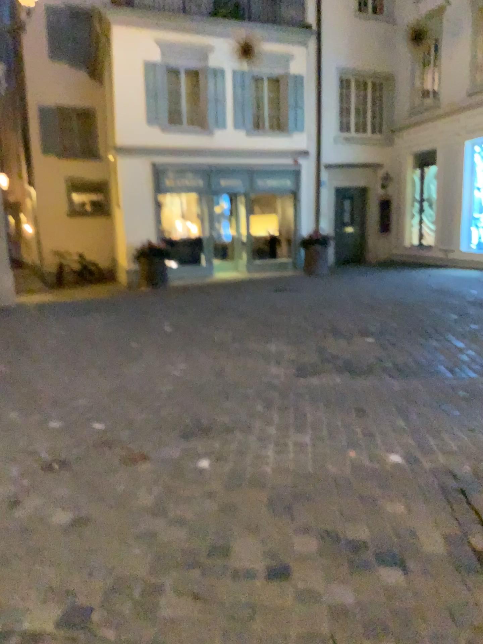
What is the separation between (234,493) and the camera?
2.55 m

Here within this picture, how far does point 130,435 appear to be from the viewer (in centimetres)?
330

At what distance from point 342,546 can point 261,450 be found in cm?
94

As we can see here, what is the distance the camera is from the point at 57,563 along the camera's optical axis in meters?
2.09

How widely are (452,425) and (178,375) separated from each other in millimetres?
2268

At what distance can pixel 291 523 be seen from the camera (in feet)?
7.53

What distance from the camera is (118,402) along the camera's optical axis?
155 inches

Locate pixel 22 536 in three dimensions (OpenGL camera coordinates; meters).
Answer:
(-0.92, -0.93, -2.27)

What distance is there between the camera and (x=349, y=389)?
4082 mm

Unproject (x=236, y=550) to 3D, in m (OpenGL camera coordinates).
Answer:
(-0.02, -0.93, -2.13)

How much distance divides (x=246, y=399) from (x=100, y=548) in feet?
6.15

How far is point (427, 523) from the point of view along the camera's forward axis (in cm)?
227

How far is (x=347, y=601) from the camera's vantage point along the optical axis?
6.05 feet

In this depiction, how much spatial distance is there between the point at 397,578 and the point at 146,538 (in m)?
1.00

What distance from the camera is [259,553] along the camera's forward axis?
83.0 inches

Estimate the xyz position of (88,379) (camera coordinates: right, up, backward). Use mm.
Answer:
(-1285, -548, -4547)

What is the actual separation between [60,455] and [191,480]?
83 centimetres
